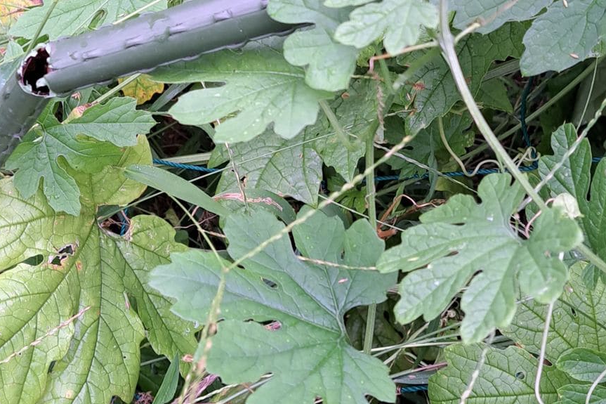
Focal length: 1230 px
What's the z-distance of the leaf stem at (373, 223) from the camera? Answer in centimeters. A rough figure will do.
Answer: The camera is 44 cm from the leaf stem at (373, 223).
